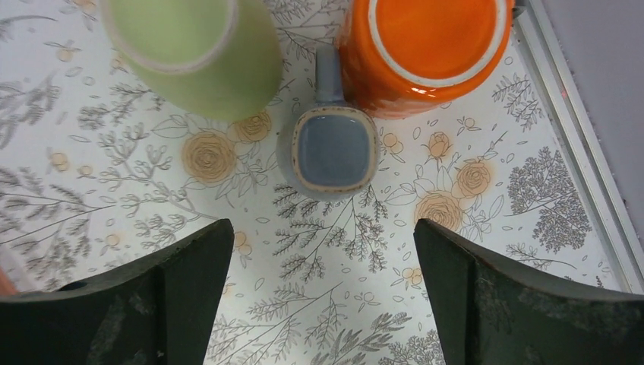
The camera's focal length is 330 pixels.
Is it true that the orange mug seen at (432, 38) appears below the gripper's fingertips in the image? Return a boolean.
False
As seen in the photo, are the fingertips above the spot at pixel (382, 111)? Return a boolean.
False
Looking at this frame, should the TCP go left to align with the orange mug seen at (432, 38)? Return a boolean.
False
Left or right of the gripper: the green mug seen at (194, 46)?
Left
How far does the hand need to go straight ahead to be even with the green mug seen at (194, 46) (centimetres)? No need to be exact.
5 cm
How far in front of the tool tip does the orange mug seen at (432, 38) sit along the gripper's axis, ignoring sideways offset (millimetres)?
80 mm
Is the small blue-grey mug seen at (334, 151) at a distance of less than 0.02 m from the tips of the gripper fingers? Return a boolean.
False
